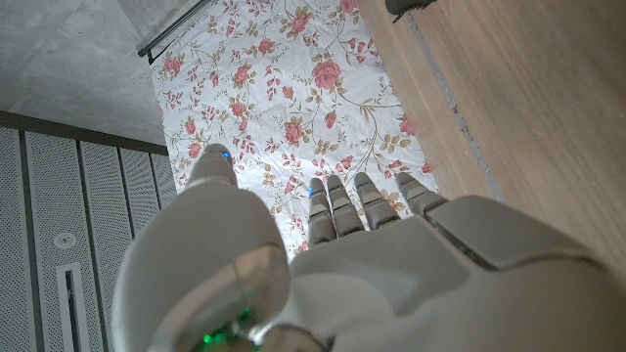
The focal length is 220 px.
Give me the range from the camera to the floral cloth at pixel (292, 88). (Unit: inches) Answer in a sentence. It's 26.3 in away.
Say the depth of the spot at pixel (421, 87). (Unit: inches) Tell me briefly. Looks like 13.8 in.
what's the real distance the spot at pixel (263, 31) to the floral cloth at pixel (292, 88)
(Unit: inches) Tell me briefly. 8.9 in or so.
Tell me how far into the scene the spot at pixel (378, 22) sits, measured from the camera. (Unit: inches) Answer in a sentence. It's about 17.5 in away.
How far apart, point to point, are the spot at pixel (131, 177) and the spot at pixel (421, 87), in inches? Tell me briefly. ~66.2 in
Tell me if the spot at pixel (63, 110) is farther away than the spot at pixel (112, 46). yes
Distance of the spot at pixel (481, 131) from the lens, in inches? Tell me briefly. Roughly 8.8 in from the viewpoint.
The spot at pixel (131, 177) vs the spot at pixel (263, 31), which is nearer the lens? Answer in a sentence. The spot at pixel (263, 31) is the nearer one.
